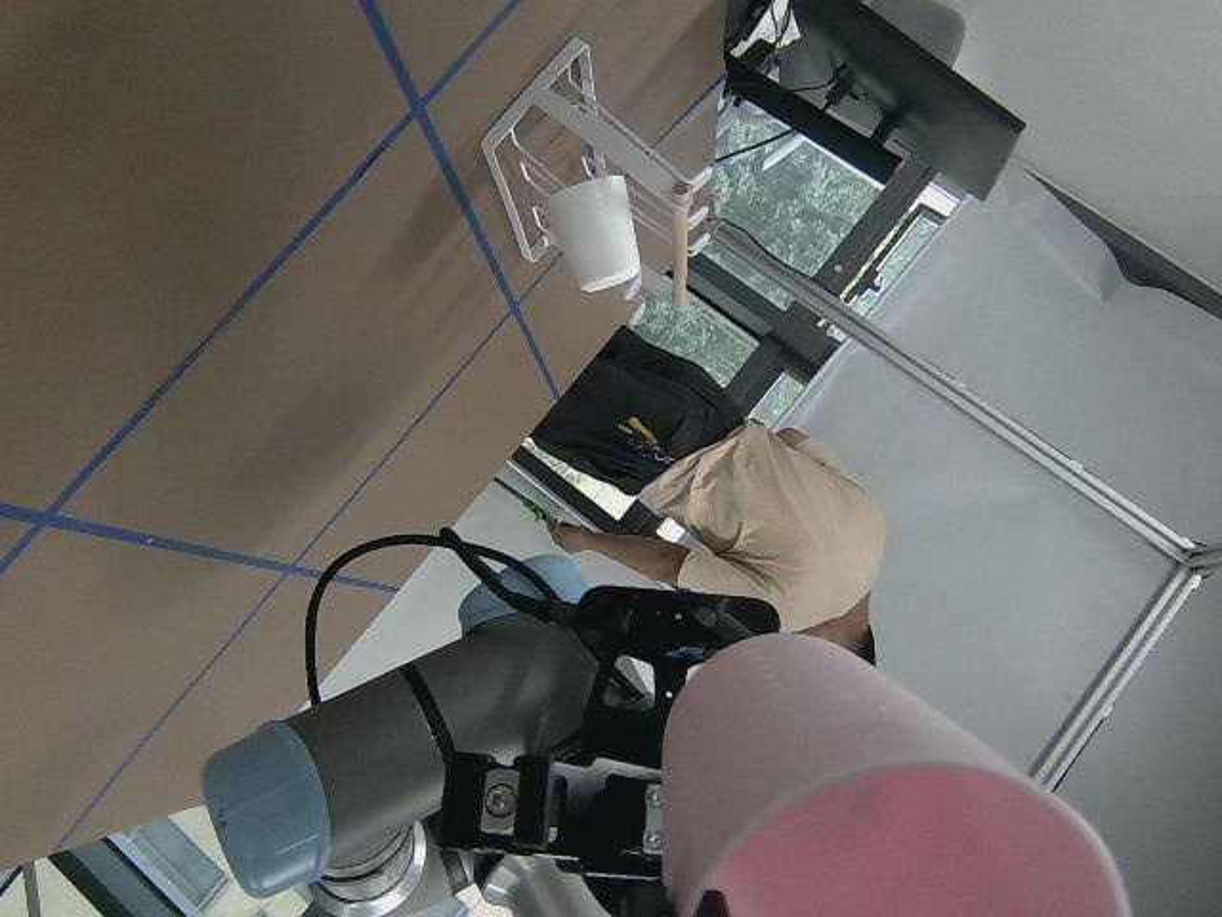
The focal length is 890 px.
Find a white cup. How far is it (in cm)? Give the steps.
Position in the image: (587, 214)
Opposite edges: (581, 184), (602, 289)
Span in the image = √((602 − 581)² + (289 − 184)²) = 107 px
Physical span ≈ 8.8 cm
Depth = focal length × physical span / span in the image = 890 × 8.8 / 107 = 73.2 cm
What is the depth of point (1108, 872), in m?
0.182
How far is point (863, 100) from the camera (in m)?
1.221
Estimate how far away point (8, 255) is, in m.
0.461
